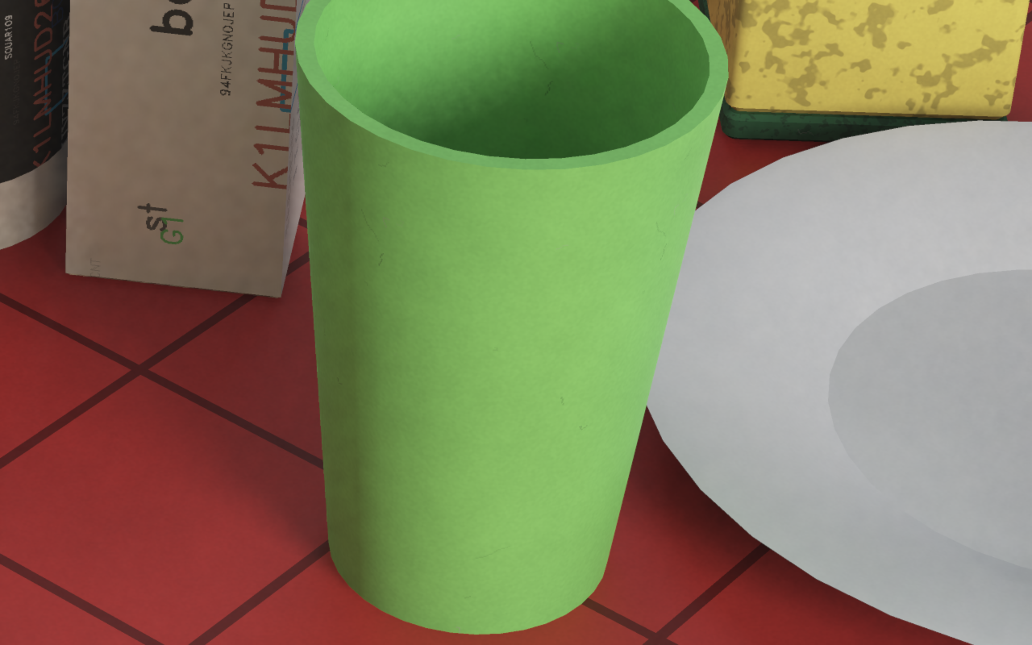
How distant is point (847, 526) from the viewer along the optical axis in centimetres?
70.9

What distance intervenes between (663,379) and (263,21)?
3.76 inches

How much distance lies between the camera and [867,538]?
0.707 m

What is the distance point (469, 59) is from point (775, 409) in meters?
0.092

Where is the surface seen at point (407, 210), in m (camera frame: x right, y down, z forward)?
(-0.017, -0.017, 0.640)

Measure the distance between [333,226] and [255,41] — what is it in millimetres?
92

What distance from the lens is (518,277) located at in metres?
0.644

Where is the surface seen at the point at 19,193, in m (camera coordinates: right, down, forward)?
(-0.093, -0.024, 0.773)

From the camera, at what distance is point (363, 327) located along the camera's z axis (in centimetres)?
66.2

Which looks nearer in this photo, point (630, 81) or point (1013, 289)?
point (630, 81)

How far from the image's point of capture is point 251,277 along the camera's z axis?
30.24 inches

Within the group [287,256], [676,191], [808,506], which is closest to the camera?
[676,191]

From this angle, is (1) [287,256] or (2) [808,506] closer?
(2) [808,506]

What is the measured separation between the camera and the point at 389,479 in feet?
2.226

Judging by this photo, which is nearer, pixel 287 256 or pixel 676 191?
pixel 676 191

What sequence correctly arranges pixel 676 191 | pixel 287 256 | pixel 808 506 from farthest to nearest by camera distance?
pixel 287 256 → pixel 808 506 → pixel 676 191

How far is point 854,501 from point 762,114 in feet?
0.423

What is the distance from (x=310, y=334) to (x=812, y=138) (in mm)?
123

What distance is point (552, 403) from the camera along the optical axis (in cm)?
66.4

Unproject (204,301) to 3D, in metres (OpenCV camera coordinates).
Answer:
(-0.058, -0.004, 0.769)

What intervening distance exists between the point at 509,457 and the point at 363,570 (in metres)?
0.042

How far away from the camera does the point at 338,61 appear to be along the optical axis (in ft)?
2.209

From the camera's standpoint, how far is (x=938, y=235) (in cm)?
79.1
